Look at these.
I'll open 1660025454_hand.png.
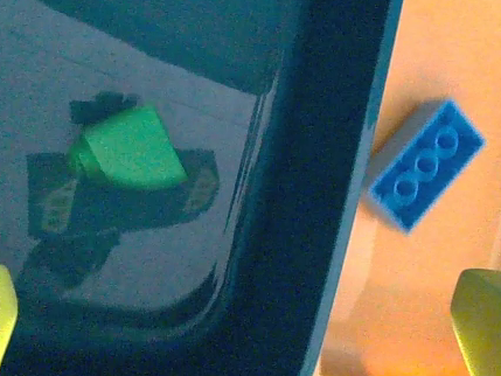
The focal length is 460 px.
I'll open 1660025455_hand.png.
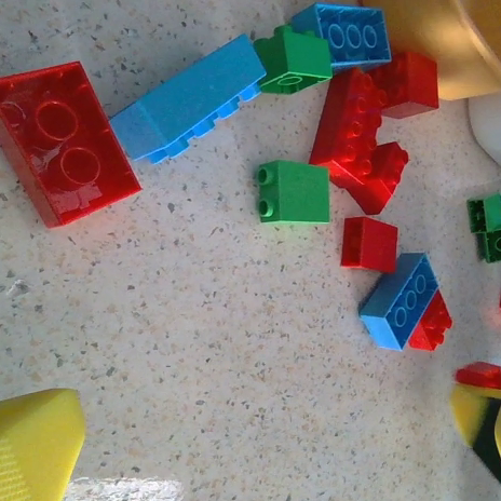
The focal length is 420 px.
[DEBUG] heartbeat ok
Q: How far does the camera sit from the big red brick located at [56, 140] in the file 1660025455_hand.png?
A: 13.8 centimetres
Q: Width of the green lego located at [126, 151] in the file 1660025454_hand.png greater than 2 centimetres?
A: yes
